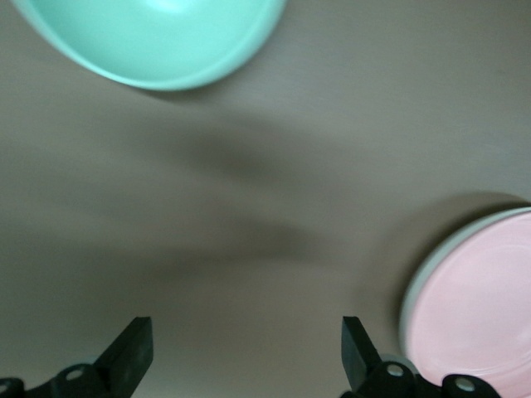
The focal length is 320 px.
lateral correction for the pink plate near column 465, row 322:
0.19 m to the right
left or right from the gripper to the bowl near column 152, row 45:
left
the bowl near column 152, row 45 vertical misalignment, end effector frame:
0.16 m up
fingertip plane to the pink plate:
0.13 m
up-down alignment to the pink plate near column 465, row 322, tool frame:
0.06 m down
